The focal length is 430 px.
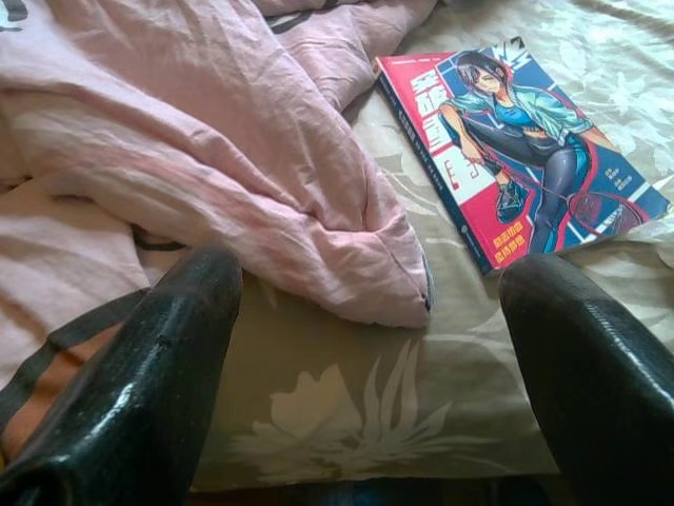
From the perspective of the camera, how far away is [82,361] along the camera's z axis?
17.9 centimetres

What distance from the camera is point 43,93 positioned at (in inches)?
7.95

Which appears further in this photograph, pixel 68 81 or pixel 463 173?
pixel 463 173

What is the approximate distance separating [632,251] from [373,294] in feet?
0.667

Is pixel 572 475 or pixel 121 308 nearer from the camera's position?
pixel 572 475

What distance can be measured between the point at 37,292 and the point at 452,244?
235 mm

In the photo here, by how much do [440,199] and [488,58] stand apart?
0.569ft

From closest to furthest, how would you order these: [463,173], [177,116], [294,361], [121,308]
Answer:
[121,308] → [177,116] → [294,361] → [463,173]

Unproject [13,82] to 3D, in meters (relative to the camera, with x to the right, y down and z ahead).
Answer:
(-0.155, -0.082, 0.201)

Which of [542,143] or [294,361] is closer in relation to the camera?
[294,361]

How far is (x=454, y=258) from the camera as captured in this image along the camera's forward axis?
0.927 feet

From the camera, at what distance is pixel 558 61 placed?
41.5cm

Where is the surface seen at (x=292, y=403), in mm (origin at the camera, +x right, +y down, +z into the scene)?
(-27, 89, 253)

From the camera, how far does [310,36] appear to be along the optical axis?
0.337 metres

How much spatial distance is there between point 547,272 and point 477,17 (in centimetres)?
44.3

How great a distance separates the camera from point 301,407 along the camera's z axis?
0.832 feet

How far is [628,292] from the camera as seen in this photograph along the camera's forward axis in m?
0.286

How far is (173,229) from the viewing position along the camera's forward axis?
0.689ft

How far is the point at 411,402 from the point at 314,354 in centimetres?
6.8

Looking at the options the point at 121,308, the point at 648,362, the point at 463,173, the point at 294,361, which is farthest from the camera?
the point at 463,173

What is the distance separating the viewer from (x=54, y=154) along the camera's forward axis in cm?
19.9

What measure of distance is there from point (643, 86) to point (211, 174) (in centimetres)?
43.5

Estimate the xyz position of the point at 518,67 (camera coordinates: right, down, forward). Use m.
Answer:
(0.164, -0.169, 0.380)
